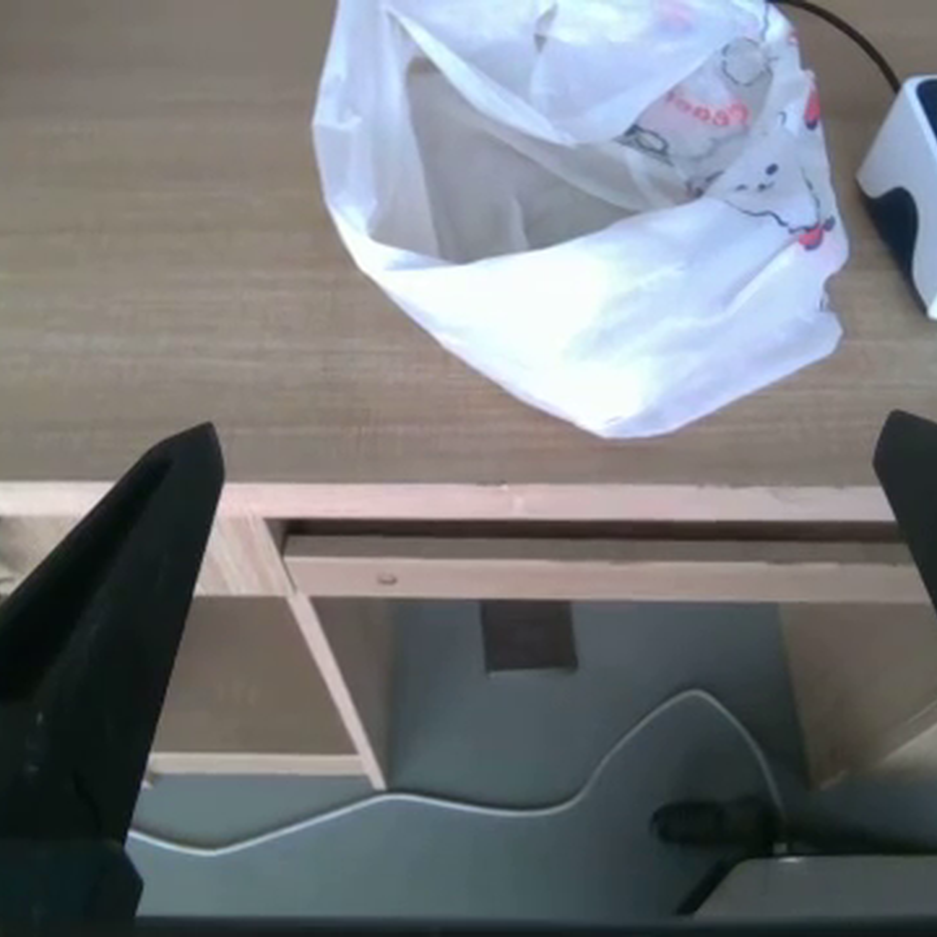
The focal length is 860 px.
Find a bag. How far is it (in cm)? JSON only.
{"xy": [573, 157], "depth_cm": 48.4}
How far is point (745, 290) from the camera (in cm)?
35.9
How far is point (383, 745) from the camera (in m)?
0.962
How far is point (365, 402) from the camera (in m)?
0.402
